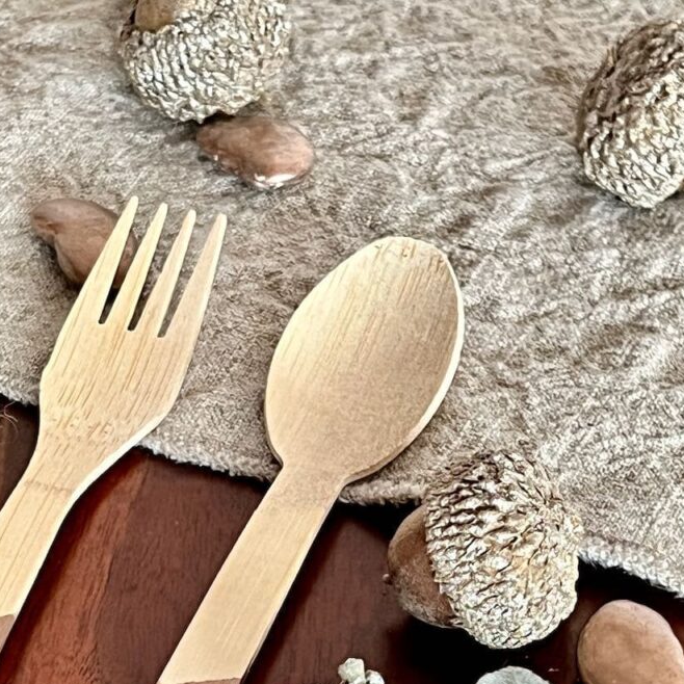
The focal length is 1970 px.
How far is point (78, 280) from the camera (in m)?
0.406
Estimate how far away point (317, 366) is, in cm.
38.7
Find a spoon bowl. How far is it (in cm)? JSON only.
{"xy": [365, 360], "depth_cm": 38.7}
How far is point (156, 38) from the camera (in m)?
0.425
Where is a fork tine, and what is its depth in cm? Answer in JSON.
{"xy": [199, 289], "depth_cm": 40.2}
